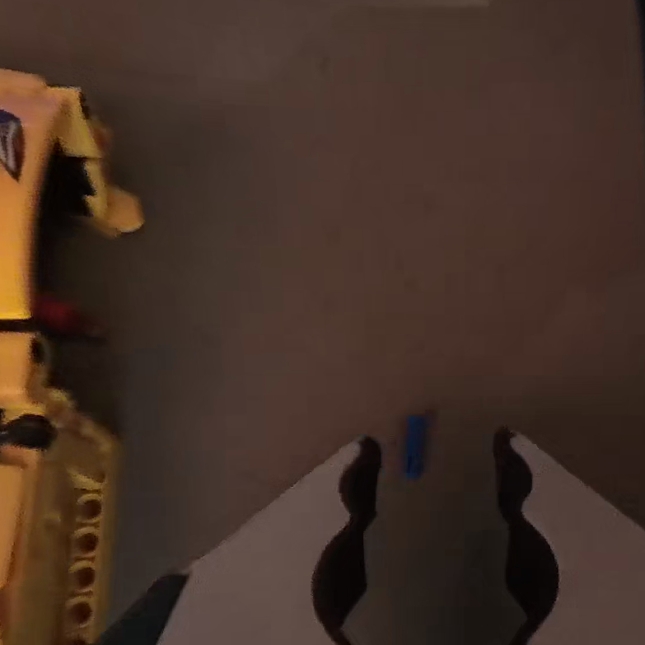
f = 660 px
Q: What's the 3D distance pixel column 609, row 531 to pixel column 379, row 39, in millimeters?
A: Approx. 182 mm.
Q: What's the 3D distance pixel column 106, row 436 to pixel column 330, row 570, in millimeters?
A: Approx. 93 mm.
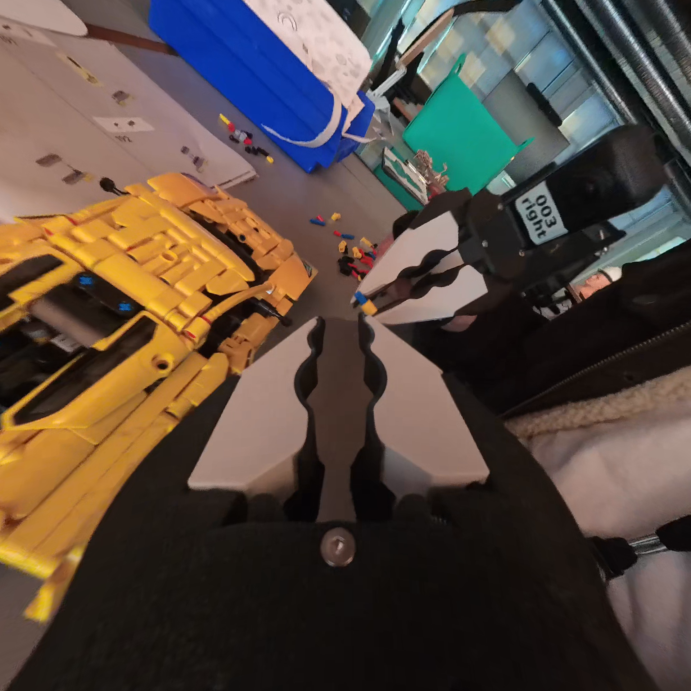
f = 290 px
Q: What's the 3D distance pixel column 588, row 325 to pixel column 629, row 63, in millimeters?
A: Approx. 6147 mm.
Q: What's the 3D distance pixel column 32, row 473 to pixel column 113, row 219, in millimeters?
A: Approx. 106 mm.
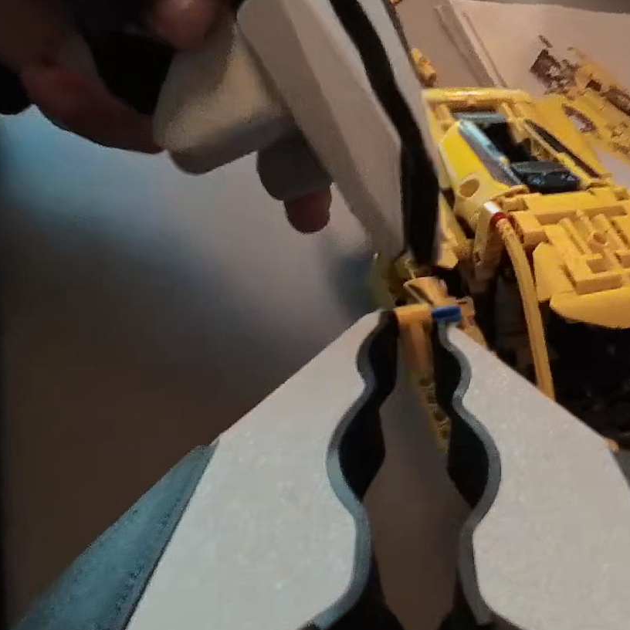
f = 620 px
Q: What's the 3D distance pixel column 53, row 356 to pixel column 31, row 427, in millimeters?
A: Approx. 29 mm.
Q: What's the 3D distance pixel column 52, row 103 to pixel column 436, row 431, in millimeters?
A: Approx. 164 mm.
